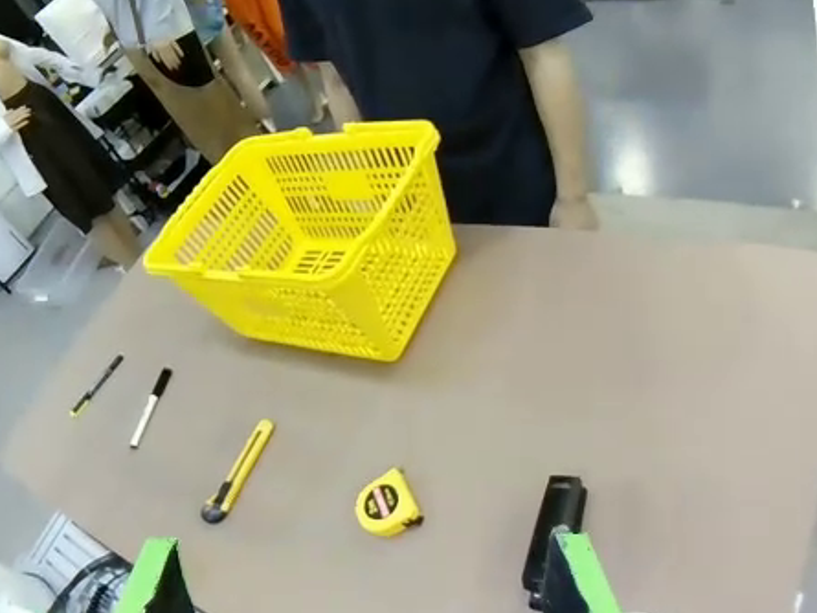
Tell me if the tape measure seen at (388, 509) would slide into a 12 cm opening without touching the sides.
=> Yes.
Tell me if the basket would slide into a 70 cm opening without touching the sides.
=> Yes.
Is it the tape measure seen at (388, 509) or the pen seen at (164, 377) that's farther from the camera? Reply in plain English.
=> Out of the tape measure seen at (388, 509) and the pen seen at (164, 377), the one further from the camera is the pen.
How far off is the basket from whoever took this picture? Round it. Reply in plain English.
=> In this image, the depth of the basket is roughly 100 cm.
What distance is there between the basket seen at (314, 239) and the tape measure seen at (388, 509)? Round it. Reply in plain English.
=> Going straight from the basket seen at (314, 239) to the tape measure seen at (388, 509) covers 49 cm.
